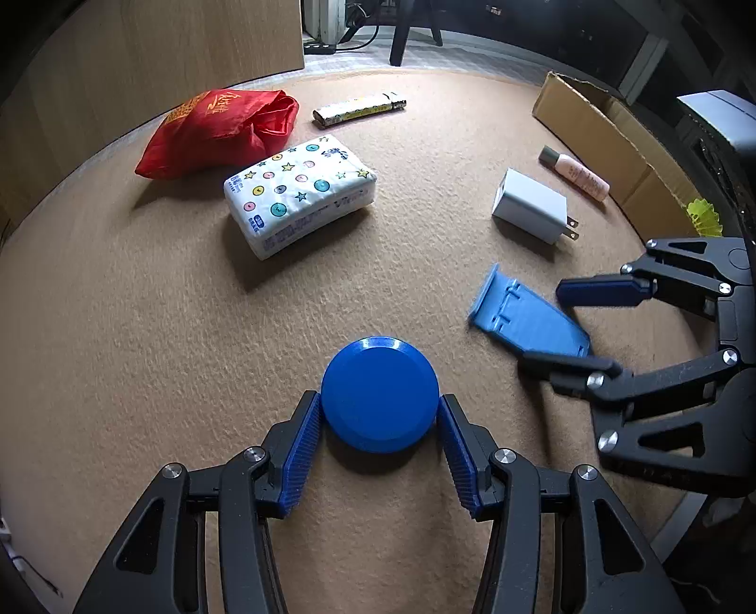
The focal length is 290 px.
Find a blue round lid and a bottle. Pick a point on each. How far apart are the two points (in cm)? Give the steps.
Blue round lid: pixel (379, 391), depth ~ 10.8 cm
Bottle: pixel (571, 169), depth ~ 18.6 cm
Difference in the image plane ~ 22.8 cm
Depth difference = 18.6 - 10.8 = 7.8 cm
Distance = sqrt(difference in the image plane**2 + depth difference**2) = sqrt(22.8**2 + 7.8**2) = 24.1 cm
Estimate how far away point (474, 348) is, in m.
0.135
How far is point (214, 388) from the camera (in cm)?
11.8
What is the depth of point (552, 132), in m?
0.232
